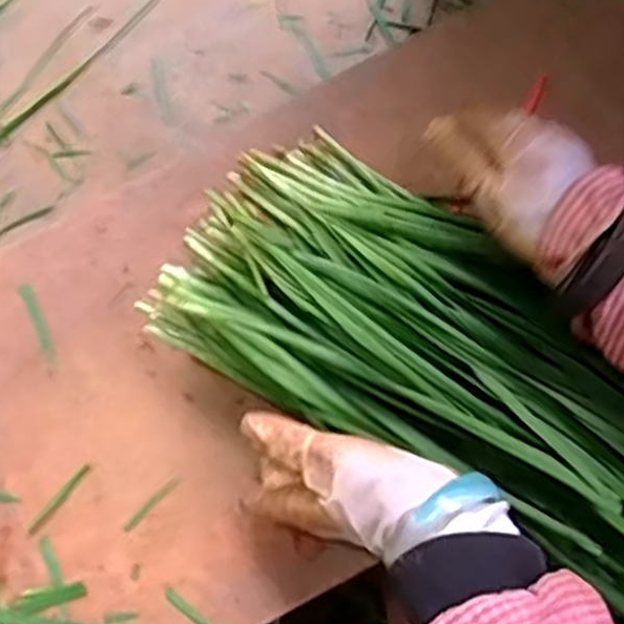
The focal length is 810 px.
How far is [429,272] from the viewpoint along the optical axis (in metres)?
0.438

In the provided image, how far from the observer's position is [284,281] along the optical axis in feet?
1.427

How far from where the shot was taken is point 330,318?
0.432m

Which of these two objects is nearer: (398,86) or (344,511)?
(344,511)

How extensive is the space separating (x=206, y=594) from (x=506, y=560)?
0.690 ft

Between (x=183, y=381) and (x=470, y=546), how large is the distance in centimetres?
23.3

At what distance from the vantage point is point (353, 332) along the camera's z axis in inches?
16.96

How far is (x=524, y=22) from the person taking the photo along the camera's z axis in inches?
21.74

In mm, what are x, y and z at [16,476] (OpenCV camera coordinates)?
(-185, 102, 522)

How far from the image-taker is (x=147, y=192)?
1.827 feet

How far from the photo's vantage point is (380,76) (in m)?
0.557

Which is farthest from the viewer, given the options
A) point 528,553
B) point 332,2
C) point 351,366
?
point 332,2

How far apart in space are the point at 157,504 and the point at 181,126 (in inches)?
19.21

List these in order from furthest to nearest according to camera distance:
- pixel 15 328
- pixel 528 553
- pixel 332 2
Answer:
1. pixel 332 2
2. pixel 15 328
3. pixel 528 553

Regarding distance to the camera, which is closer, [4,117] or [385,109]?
[385,109]

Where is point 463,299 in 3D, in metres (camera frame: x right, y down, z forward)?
(0.083, -0.007, 0.438)

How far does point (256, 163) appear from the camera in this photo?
18.46 inches

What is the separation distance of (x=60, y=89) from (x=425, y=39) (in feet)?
1.621

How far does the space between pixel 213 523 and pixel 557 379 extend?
0.219 m

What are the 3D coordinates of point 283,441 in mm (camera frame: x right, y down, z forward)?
(-14, 62, 400)

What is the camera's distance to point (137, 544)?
0.501 meters

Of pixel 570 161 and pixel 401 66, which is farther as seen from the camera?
pixel 401 66

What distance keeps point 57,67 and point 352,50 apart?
0.333 meters
